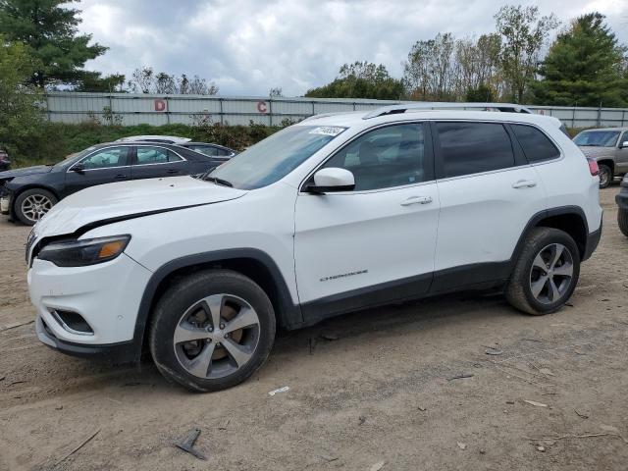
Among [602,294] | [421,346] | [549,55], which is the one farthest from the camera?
[549,55]

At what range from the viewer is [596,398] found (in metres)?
3.18

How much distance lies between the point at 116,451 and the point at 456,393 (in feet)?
6.65

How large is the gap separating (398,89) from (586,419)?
4560 cm

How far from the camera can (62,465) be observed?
8.66 ft

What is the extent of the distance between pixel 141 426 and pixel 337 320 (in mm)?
1999

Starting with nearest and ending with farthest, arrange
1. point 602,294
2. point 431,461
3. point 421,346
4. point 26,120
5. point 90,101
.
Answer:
point 431,461
point 421,346
point 602,294
point 26,120
point 90,101

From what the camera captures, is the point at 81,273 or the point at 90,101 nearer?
the point at 81,273

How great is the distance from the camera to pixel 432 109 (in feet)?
13.8

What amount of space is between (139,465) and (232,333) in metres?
0.96

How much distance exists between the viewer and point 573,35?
149ft

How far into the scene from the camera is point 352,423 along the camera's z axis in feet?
9.72

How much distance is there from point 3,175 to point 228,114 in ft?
68.1

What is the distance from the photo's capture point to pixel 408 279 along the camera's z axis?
383cm

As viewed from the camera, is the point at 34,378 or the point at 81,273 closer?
the point at 81,273

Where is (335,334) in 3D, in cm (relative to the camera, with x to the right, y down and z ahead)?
(17, 81, 425)

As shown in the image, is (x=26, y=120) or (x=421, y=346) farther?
(x=26, y=120)

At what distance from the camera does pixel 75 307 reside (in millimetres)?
2951

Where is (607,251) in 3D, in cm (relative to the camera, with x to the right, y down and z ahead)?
(391, 22, 687)

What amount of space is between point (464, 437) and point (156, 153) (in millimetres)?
9082

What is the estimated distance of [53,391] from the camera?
3.41m

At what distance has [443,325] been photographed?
4.41m

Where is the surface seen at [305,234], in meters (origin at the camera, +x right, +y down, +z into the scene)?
(-0.05, -0.01, 3.40)
